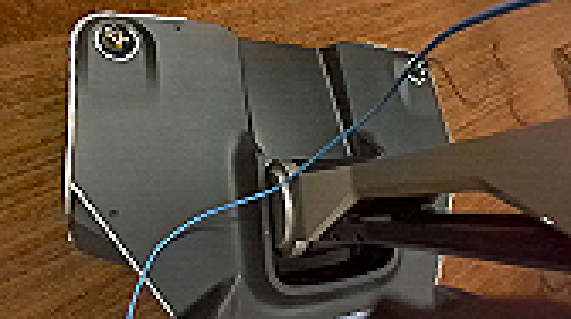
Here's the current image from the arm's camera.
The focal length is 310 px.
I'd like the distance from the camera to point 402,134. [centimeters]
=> 57.5
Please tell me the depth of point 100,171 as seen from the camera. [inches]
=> 14.6
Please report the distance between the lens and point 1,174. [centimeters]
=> 56.1
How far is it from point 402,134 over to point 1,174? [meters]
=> 0.740
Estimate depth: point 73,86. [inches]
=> 14.8
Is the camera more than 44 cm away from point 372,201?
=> no
